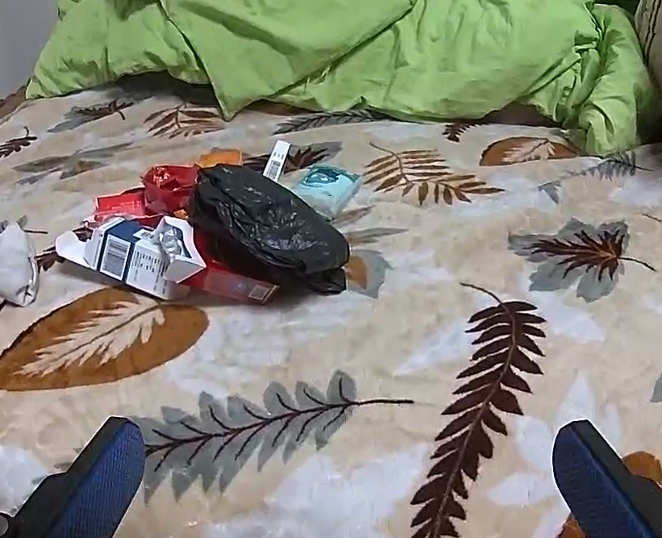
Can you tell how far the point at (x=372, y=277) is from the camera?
Maybe 16 inches.
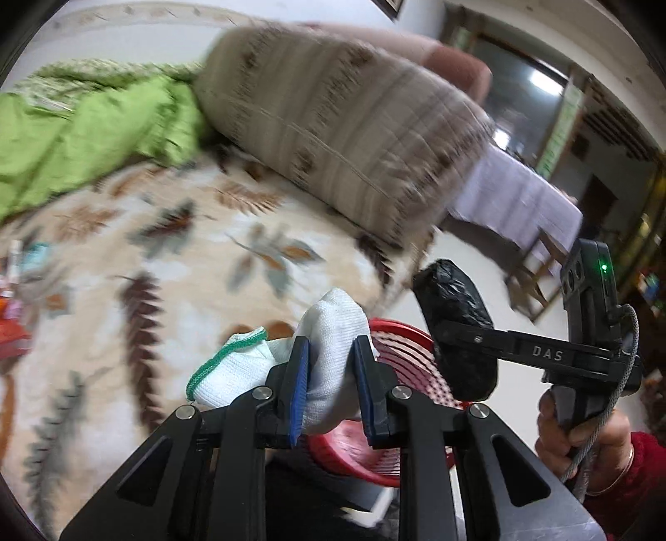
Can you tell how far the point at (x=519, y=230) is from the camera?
Maybe 57 inches.
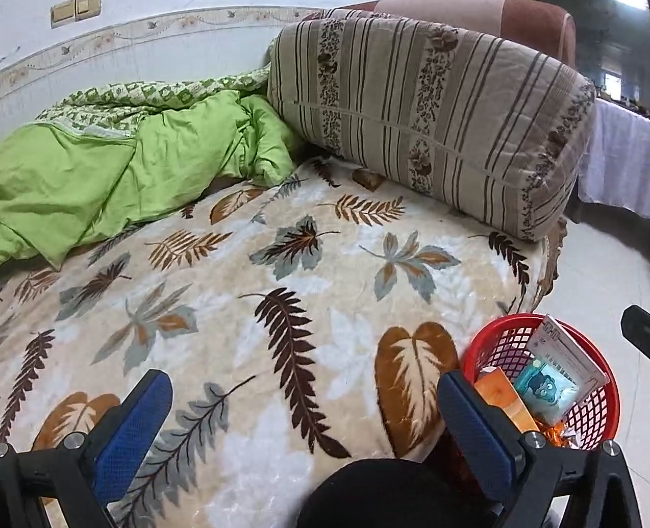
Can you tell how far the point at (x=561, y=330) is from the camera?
Maybe 11 inches.
